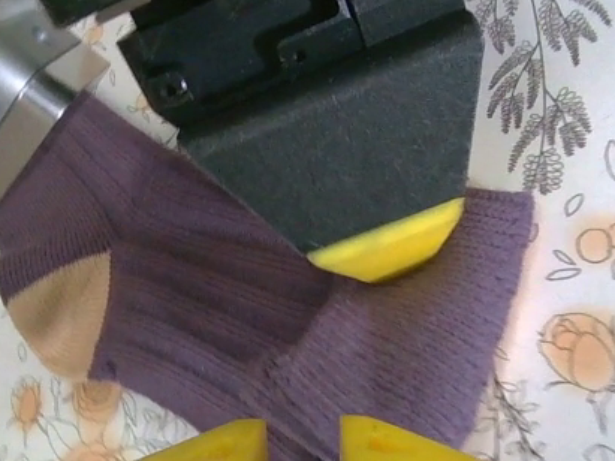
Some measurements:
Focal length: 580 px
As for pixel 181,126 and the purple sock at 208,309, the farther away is the purple sock at 208,309.
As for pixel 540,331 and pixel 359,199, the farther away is pixel 540,331.
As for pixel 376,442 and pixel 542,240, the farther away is pixel 542,240.
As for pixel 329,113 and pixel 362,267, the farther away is pixel 362,267.
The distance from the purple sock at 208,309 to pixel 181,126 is 78mm.
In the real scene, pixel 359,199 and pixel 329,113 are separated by 20mm, point to point.
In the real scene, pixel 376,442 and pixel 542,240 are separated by 91mm, point to point.
